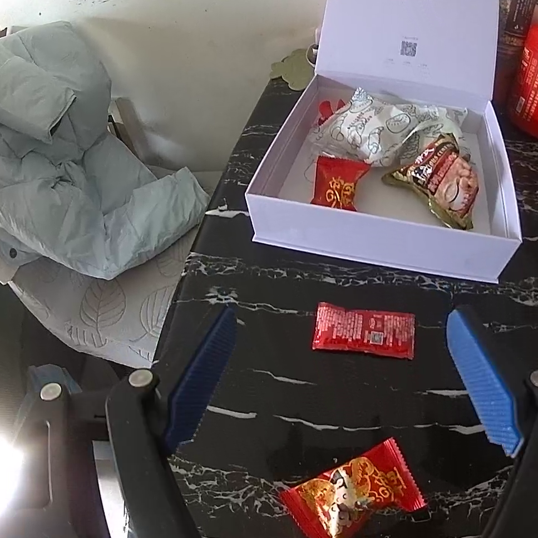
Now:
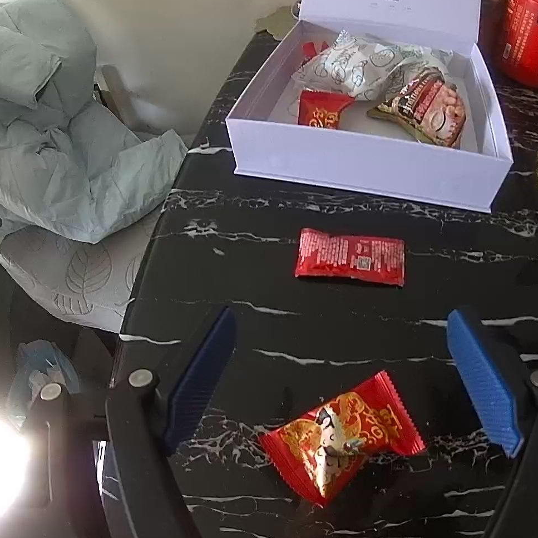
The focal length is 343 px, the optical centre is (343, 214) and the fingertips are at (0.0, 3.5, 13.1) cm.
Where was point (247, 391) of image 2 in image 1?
[268, 452]
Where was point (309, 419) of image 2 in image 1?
[324, 479]
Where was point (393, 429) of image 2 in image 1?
[398, 489]
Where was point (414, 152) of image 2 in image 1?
[427, 235]
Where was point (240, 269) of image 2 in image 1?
[260, 337]
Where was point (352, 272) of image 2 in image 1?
[365, 346]
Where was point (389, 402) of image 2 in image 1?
[395, 465]
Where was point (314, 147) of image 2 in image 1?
[331, 226]
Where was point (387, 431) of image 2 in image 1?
[393, 491]
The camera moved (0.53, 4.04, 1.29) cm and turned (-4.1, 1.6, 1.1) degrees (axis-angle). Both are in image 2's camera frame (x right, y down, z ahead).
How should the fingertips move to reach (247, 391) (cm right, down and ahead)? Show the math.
Same point in image 1: (268, 452)
Lens distortion: too large to triangulate
Depth: about 18.6 cm
Right of the camera: about -5.9 cm
Down from the camera: about 11.0 cm
From the fingertips = (right, down, depth) - fingertips = (-5.9, 11.0, 18.6) - (0.0, 3.5, 13.1) = (-5.9, 7.5, 5.5) cm
Would closing now pinch that exact spot? no
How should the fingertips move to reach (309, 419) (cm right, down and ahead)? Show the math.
Same point in image 1: (324, 479)
Lens distortion: too large to triangulate
Depth: about 16.7 cm
Right of the camera: about -1.9 cm
Down from the camera: about 11.6 cm
From the fingertips = (right, down, depth) - fingertips = (-1.9, 11.6, 16.7) - (0.0, 3.5, 13.1) = (-1.9, 8.1, 3.6) cm
Would closing now pinch that exact spot? no
